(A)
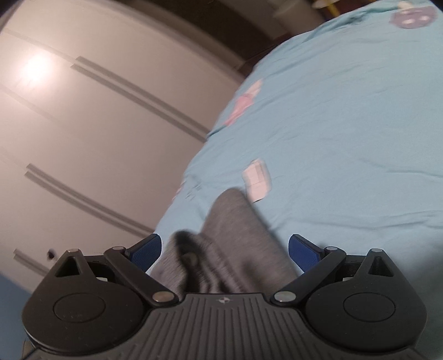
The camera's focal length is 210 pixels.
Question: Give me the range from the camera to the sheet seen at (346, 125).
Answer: 189 mm

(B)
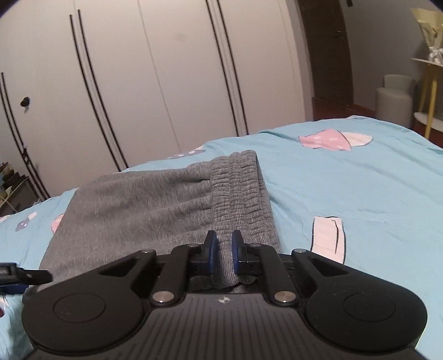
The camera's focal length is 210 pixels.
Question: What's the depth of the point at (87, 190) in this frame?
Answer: 286 mm

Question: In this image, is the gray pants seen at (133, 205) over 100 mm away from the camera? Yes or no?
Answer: yes

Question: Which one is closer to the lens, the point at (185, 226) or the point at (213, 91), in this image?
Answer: the point at (185, 226)

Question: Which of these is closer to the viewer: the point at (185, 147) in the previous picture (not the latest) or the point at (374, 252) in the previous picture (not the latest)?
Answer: the point at (374, 252) in the previous picture (not the latest)

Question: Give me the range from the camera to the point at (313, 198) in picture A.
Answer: 198 mm

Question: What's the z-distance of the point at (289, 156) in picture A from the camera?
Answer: 254 mm

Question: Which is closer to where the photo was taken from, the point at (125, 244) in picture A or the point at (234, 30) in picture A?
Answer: the point at (125, 244) in picture A

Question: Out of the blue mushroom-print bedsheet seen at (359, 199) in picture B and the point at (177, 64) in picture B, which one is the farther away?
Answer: the point at (177, 64) in picture B

